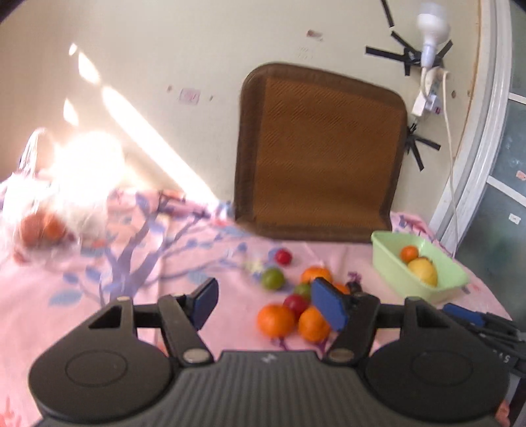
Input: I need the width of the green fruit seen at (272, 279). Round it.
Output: 0.03 metres
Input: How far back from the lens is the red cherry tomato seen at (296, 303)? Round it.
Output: 0.26 metres
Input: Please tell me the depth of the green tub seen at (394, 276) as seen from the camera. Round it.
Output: 0.35 metres
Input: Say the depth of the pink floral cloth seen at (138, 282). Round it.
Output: 0.25 metres
